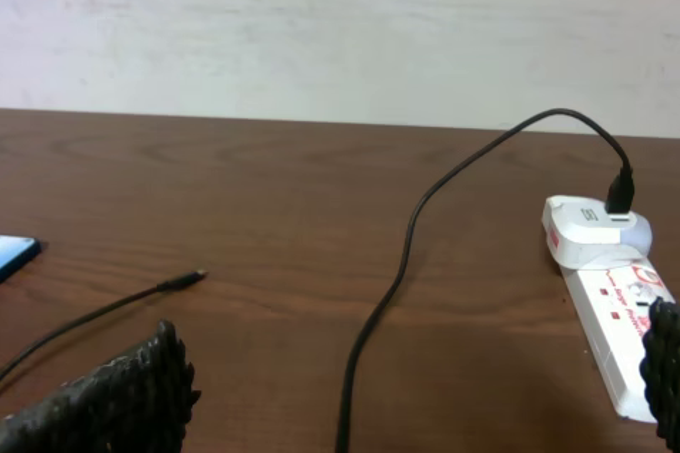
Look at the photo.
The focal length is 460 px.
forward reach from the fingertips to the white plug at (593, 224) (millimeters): 220
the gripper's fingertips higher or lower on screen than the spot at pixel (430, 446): higher
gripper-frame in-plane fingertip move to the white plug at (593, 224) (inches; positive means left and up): (-5.3, -3.3)
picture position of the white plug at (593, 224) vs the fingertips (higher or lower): higher
